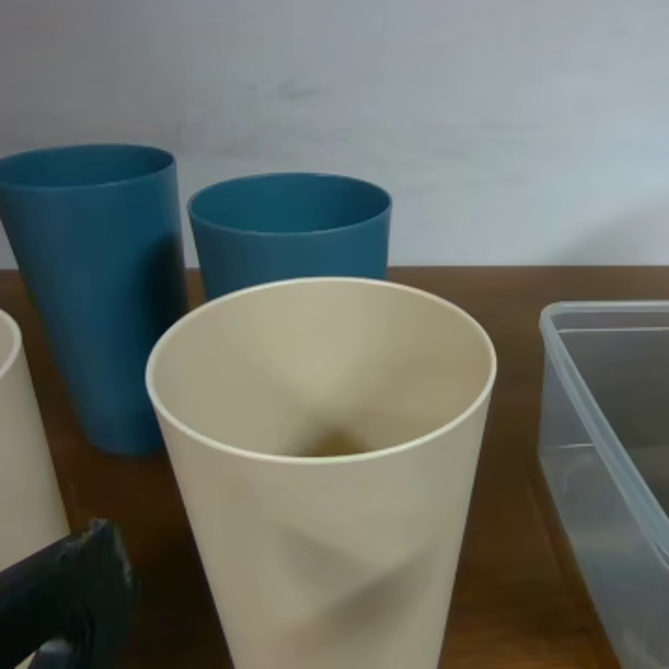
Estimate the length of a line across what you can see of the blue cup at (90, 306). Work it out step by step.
Real span ≈ 18.0 cm
Edge pixels: (77, 145), (103, 449)
Apparent span = sqrt((103 - 77)^2 + (449 - 145)^2) = 305 px
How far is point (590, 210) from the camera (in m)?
0.645
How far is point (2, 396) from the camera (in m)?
0.173
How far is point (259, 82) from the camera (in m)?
0.548
